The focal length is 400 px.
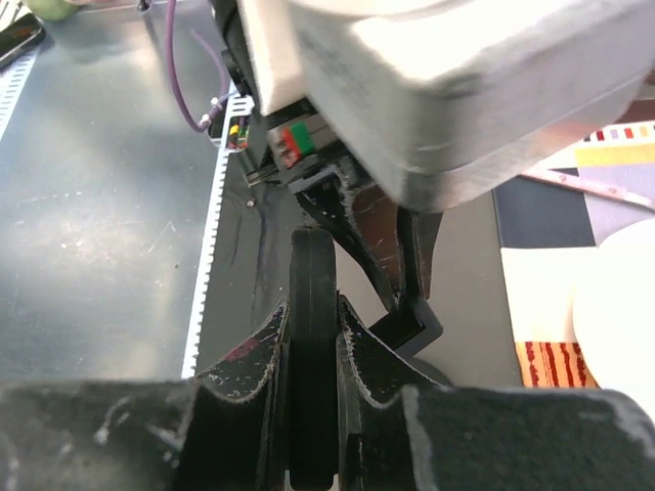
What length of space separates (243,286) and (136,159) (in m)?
0.241

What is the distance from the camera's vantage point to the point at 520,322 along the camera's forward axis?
364 millimetres

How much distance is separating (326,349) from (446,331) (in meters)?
0.298

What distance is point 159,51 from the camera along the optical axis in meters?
0.593

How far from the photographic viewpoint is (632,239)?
345 mm

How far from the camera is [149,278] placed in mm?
443

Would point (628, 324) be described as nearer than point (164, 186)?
Yes

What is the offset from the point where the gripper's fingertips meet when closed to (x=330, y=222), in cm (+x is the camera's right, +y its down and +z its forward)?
(0.5, -3.2, 3.3)

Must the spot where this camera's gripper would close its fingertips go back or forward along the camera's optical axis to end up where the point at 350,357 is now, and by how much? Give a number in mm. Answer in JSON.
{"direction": "back", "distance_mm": 60}

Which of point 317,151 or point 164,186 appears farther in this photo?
point 164,186

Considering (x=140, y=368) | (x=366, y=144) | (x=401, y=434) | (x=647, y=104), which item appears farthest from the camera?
(x=647, y=104)

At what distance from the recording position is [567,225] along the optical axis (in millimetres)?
396

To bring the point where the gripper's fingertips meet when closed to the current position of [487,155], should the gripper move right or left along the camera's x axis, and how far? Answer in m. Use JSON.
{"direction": "right", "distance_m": 0.024}

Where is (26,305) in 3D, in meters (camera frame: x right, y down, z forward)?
(-0.345, 0.065, 0.454)

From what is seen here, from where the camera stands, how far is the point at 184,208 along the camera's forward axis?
18.64 inches

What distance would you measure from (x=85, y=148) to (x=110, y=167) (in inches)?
2.24

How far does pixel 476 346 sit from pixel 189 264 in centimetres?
30.7

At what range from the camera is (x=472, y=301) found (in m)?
0.383

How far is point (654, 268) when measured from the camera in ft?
1.131

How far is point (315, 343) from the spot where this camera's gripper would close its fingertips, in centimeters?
4.4

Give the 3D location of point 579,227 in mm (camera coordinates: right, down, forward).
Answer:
(250, -21, 394)

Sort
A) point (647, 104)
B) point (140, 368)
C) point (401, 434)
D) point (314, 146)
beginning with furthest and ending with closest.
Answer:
point (647, 104)
point (140, 368)
point (314, 146)
point (401, 434)

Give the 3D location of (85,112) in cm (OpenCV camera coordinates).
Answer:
(-34.5, -19.5, 56.5)

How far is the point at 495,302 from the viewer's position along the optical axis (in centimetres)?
37.9

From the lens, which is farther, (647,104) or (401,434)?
(647,104)

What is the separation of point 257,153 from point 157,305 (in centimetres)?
32.6

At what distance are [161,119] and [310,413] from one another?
1.758ft
